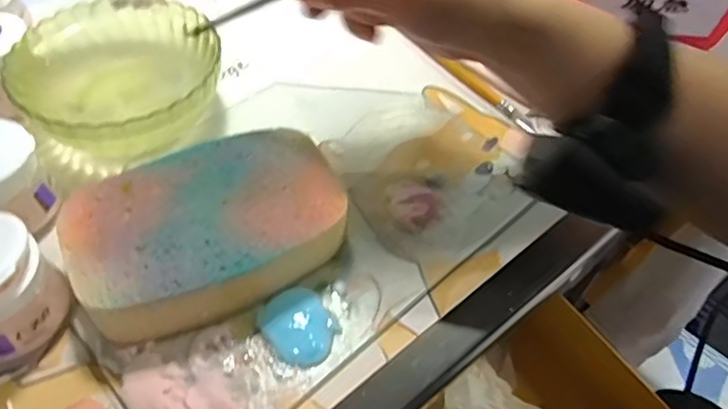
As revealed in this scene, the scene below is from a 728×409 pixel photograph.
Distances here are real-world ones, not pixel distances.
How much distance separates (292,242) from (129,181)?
9.4 centimetres

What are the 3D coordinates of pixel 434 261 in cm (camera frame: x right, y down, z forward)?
(3.9, 3.1, 32.3)

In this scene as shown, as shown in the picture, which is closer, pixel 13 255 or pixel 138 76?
pixel 13 255

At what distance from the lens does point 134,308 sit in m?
0.260

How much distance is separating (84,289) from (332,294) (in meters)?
0.117

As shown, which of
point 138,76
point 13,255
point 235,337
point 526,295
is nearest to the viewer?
point 13,255

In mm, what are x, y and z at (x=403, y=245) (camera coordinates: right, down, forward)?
(22, 23, 327)

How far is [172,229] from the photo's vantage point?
284 millimetres

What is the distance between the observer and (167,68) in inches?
15.09

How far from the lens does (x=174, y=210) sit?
291 mm

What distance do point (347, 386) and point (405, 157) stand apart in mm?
150

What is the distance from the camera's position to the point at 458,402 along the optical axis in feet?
1.491

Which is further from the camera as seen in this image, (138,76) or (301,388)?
(138,76)

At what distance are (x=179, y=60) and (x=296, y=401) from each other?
237 millimetres

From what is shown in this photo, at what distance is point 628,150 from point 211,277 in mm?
201

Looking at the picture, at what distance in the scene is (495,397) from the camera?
18.65 inches

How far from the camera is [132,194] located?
11.70 inches

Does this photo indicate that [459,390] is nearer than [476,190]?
No

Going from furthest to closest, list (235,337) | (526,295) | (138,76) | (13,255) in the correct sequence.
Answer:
(138,76) → (526,295) → (235,337) → (13,255)

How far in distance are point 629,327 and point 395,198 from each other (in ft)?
1.334

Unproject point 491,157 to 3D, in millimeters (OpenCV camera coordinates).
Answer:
(82, -30, 374)

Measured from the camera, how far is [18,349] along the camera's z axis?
0.268 metres

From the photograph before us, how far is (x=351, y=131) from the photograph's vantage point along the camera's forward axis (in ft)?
1.237
